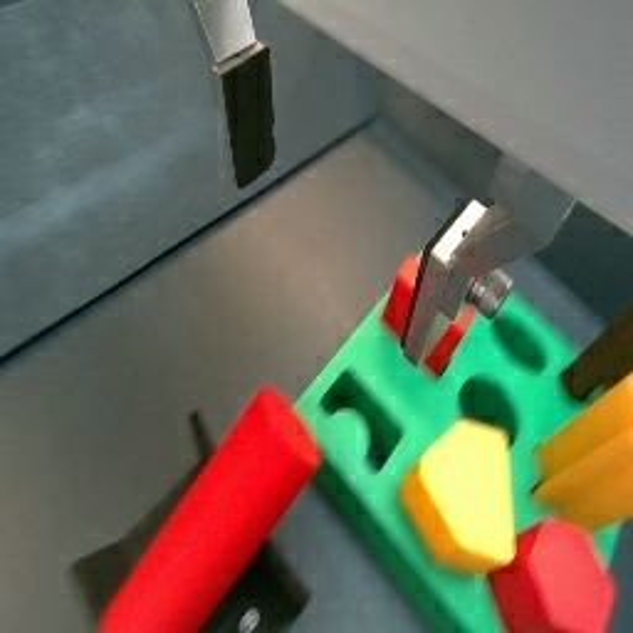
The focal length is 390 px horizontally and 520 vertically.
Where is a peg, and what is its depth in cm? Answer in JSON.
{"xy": [223, 508], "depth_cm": 21.2}
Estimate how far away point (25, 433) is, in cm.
31.9
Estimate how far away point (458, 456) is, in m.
0.250
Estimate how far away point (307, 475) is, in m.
0.218
